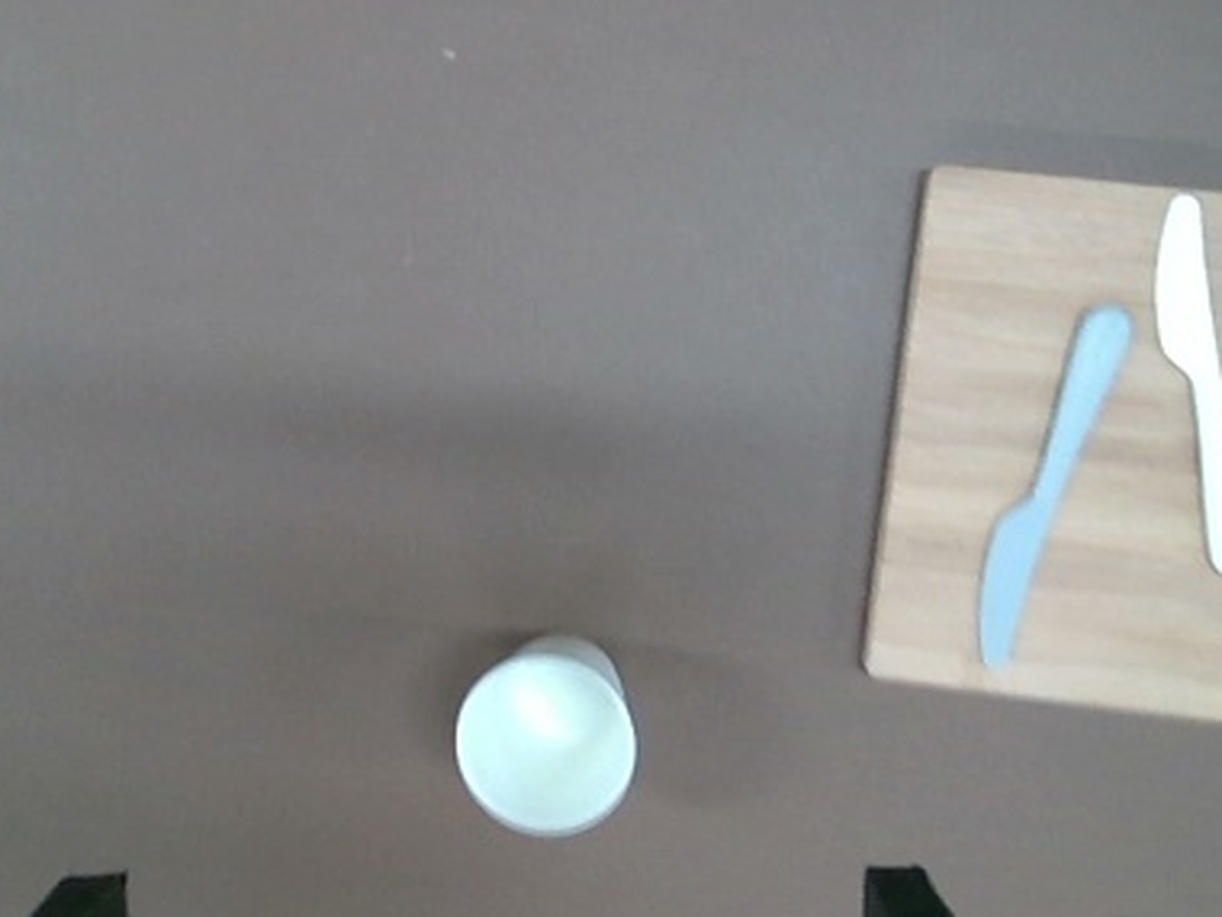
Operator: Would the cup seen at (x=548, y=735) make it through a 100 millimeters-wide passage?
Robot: yes
